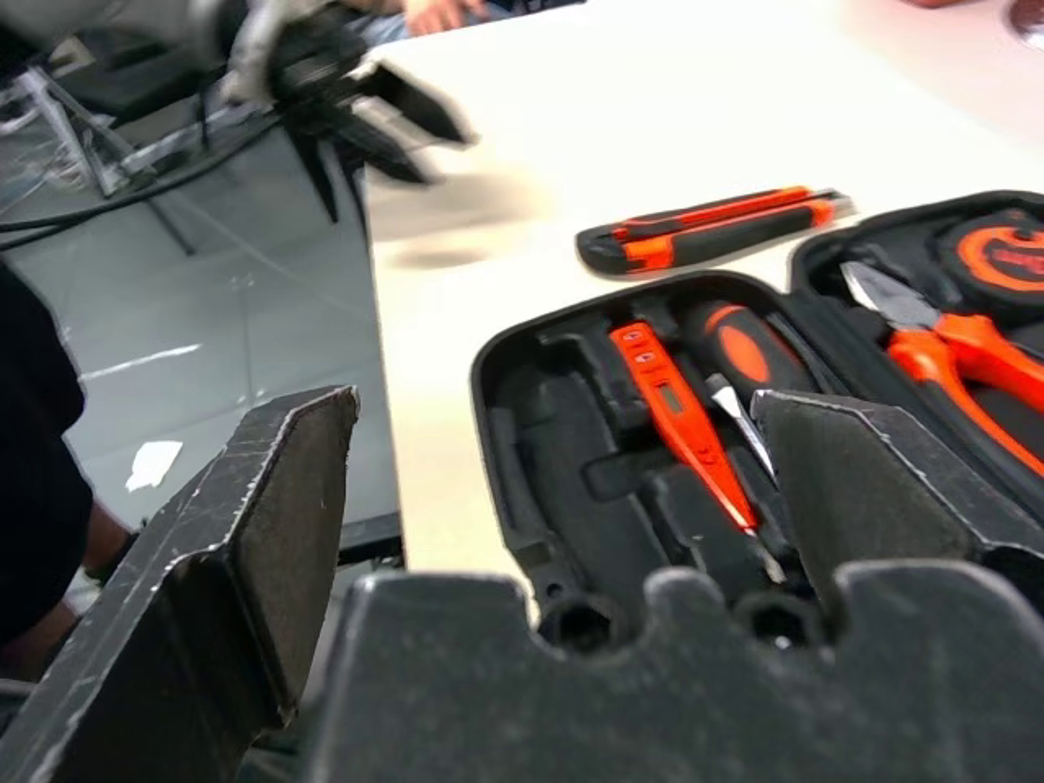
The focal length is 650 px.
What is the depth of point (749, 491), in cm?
22.3
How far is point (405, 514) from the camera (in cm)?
25.8
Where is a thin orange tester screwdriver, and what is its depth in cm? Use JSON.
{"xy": [679, 402], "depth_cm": 25.0}
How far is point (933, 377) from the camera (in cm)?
23.7
